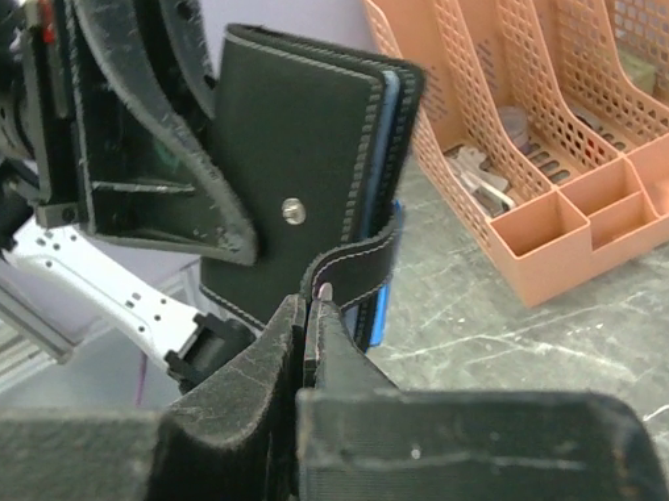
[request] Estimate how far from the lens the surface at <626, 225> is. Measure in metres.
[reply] 0.623
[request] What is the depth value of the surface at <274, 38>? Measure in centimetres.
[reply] 18.6
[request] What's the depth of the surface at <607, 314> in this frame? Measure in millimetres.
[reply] 594
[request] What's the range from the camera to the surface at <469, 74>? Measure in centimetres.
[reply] 70.5
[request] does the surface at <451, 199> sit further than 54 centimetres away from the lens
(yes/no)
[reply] yes
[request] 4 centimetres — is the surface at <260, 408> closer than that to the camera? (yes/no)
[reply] no
